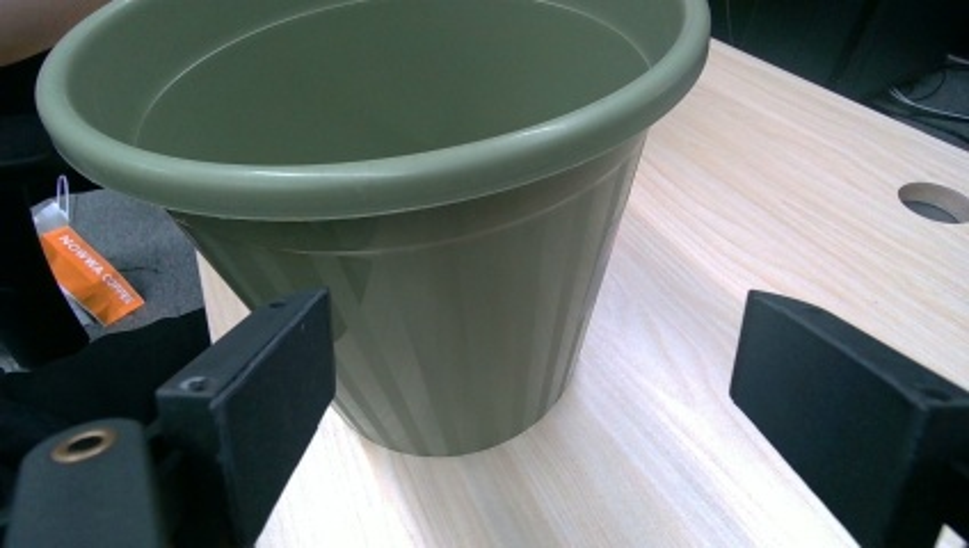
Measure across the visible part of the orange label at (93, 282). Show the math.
True size ~ 25.5 cm
Opposite edges: (46, 235), (125, 314)
Apparent size = sqrt((125 - 46)**2 + (314 - 235)**2) = 112 px
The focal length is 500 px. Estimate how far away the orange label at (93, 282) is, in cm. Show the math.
Depth = focal length * true size / apparent size = 500 * 25.5 / 112 = 113.8 cm
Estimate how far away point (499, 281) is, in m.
0.16
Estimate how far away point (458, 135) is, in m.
0.30
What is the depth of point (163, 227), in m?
1.43
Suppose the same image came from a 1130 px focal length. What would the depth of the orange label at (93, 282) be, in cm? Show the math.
Depth = focal length * true size / apparent size = 1130 * 25.5 / 112 = 257.3 cm
